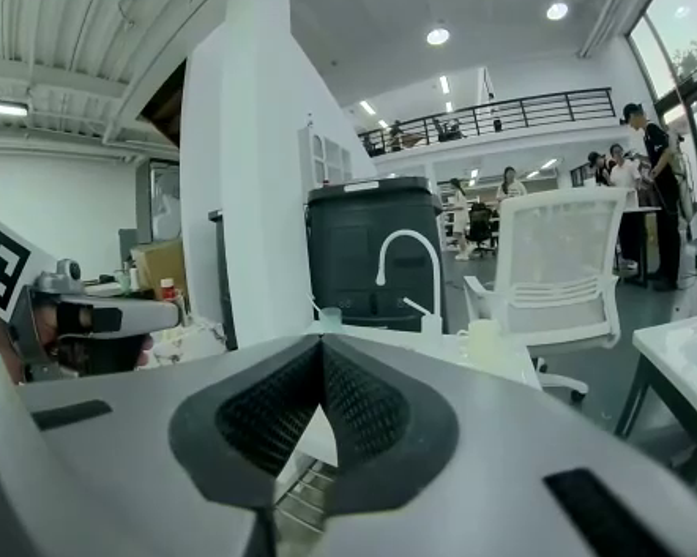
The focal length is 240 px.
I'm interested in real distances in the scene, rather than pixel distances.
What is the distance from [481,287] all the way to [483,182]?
562.0 cm

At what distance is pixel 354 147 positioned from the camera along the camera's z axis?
315.9cm

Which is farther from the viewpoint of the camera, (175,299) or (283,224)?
(175,299)

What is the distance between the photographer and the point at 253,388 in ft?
0.238

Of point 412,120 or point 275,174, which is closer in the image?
point 275,174

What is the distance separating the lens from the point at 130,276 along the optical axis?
1249mm

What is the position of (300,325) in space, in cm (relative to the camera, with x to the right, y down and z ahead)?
(-18.0, 18.4, 91.1)

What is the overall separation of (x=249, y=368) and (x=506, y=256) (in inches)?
32.65

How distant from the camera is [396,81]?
15.042ft

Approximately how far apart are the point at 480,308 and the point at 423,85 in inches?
248.95

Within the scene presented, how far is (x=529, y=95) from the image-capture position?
12.638 ft

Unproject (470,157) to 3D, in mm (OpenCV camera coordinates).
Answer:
(2854, -2609, 4652)

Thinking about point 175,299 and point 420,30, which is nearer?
point 175,299

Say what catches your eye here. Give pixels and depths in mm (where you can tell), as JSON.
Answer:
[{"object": "pale container", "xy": [483, 340], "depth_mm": 603}, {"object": "white chair", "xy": [559, 267]}]

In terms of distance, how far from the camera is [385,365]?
0.295ft

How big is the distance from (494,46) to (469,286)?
6356 millimetres

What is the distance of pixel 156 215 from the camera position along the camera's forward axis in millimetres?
1774

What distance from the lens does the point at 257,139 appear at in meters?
0.651
